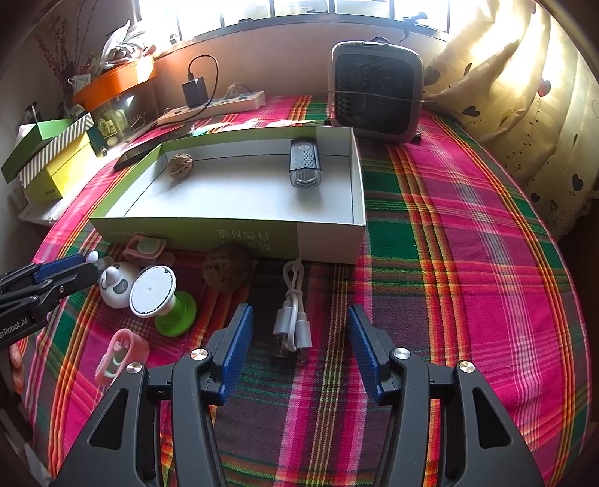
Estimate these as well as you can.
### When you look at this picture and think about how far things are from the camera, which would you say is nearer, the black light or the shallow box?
The shallow box

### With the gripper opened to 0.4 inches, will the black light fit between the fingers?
Nope

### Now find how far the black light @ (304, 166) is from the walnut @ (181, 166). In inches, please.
Roughly 5.5 inches

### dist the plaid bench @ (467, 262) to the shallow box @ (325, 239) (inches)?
Roughly 4.5 inches

